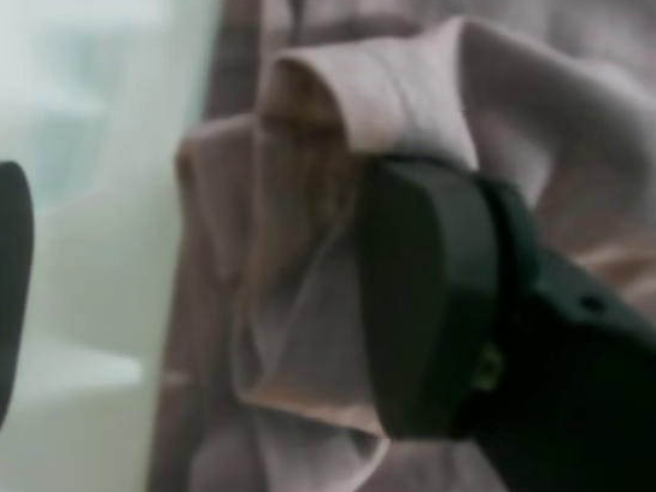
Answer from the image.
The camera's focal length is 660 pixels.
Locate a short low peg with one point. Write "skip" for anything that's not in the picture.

skip

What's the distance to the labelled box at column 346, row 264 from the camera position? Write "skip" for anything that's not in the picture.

skip

